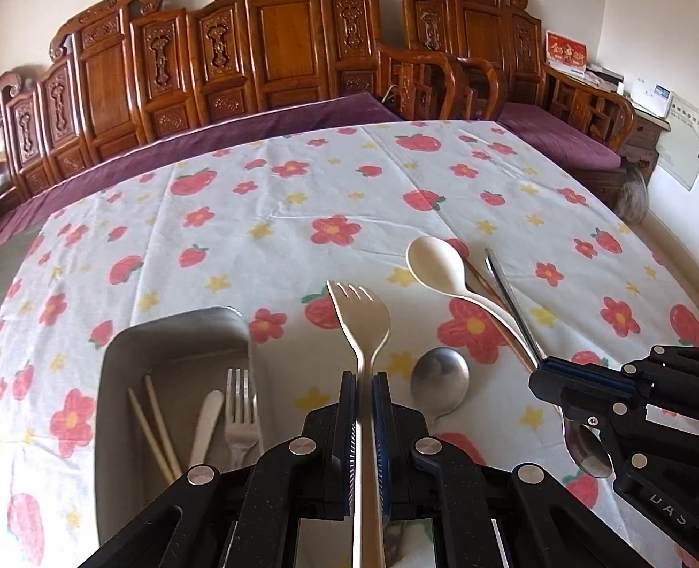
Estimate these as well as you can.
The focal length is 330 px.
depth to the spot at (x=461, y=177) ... 44cm
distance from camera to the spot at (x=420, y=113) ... 84cm
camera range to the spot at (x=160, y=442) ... 19cm
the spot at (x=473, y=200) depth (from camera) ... 40cm
